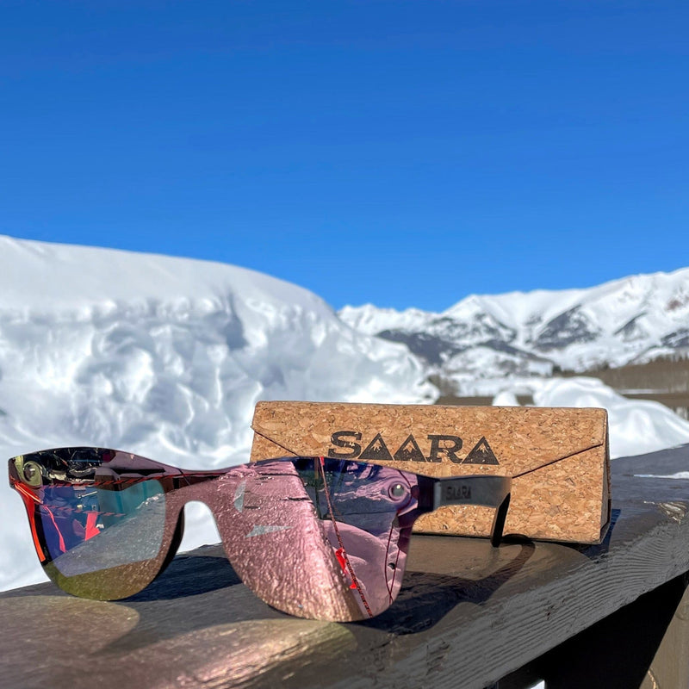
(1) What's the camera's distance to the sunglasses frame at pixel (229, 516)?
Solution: Approximately 40.2 cm.
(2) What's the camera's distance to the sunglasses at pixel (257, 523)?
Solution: Approximately 39.6 cm.
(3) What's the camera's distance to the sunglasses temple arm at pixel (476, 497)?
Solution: Approximately 41.9 cm.
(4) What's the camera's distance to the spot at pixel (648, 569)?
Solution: Approximately 53.6 cm.
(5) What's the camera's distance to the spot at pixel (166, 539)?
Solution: Approximately 40.8 cm.
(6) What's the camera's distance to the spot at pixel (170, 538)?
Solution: Approximately 40.8 cm.
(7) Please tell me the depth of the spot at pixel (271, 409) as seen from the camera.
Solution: Approximately 55.6 cm.
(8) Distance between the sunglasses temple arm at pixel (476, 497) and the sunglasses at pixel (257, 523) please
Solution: Approximately 8.5 cm.
